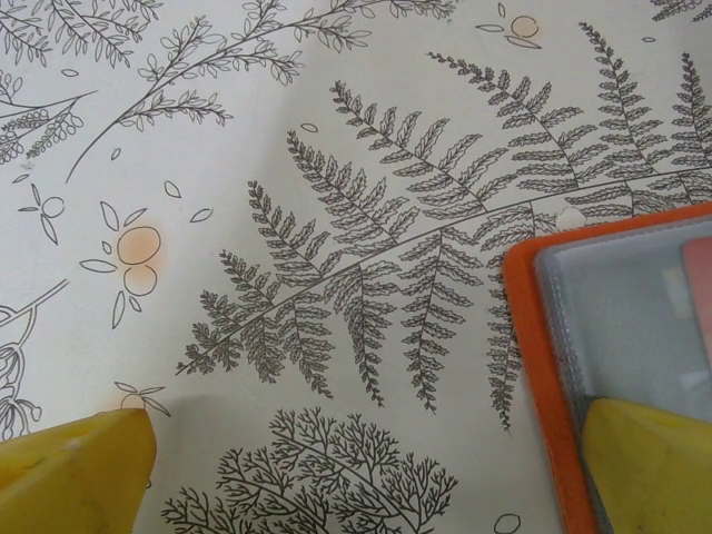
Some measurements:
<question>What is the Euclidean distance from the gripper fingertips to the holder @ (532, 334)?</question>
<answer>Roughly 4.5 cm.</answer>
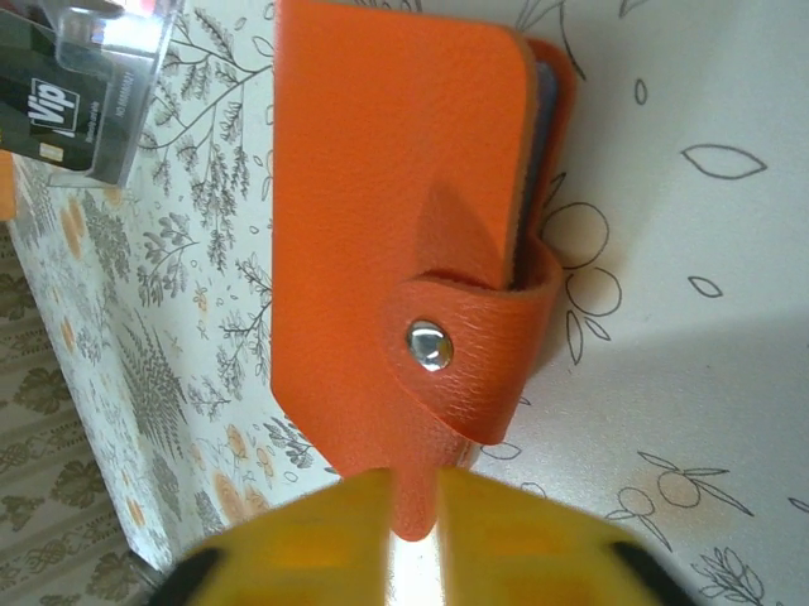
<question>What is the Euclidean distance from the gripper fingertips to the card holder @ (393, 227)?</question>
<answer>Roughly 4.9 cm.</answer>
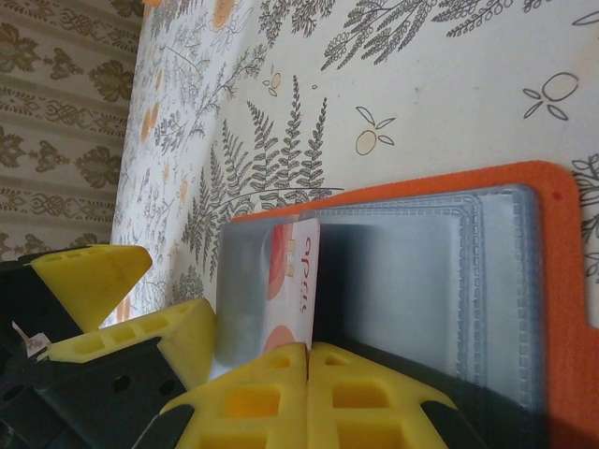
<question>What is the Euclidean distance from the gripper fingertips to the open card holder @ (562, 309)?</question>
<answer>Roughly 5.7 cm.</answer>
